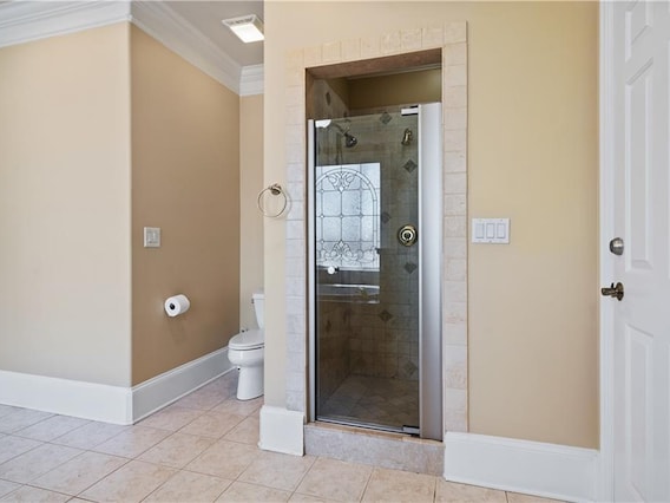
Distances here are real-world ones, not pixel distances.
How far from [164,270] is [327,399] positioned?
142 centimetres

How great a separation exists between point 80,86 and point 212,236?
1283 millimetres

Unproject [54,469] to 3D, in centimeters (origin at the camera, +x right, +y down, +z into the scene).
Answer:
(-133, 104, 184)

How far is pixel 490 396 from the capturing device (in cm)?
163

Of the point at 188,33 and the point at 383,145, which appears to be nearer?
the point at 383,145

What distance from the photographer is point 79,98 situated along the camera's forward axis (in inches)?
96.5

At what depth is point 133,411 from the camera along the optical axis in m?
2.30

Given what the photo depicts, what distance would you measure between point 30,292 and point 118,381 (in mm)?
936

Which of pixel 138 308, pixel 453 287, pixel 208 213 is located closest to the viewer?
pixel 453 287

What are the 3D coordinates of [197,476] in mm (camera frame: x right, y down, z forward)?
(-629, 1034, 1744)

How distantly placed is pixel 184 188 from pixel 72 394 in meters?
1.52

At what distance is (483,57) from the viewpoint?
163cm

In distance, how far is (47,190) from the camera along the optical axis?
2546 millimetres

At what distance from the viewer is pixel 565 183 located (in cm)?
153

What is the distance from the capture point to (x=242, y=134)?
11.0 ft

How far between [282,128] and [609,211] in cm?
153

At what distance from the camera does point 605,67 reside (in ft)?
4.65

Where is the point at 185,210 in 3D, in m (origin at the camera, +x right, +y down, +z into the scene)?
(-1.09, -0.30, 2.78)

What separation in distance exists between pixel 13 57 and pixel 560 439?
395cm

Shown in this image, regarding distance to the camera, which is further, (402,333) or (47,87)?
(47,87)

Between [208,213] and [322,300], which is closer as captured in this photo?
[322,300]

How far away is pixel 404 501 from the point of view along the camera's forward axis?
1533 millimetres

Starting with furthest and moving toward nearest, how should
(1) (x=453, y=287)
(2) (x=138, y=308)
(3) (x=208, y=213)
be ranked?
1. (3) (x=208, y=213)
2. (2) (x=138, y=308)
3. (1) (x=453, y=287)
